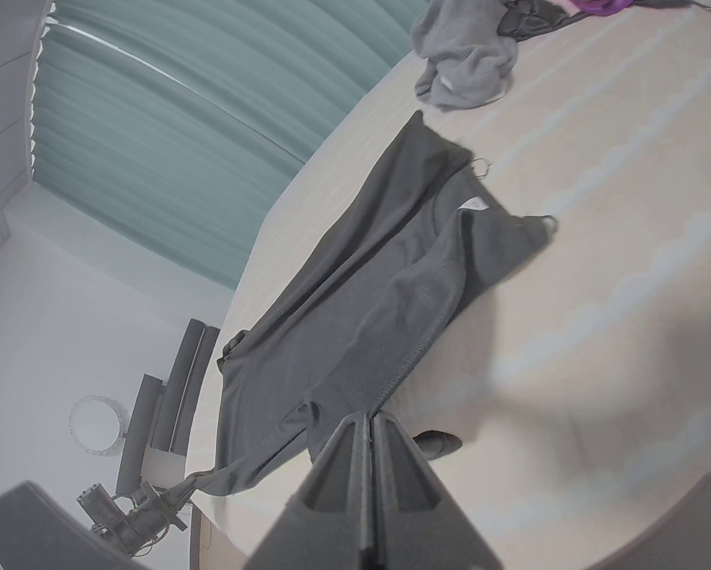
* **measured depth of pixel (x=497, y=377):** 122 mm
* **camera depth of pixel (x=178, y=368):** 1823 mm
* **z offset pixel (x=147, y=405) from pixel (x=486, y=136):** 1294 mm
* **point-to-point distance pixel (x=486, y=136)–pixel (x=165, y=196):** 2260 mm
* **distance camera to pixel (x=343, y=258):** 300 mm
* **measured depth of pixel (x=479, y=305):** 148 mm
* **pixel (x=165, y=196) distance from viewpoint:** 1637 mm
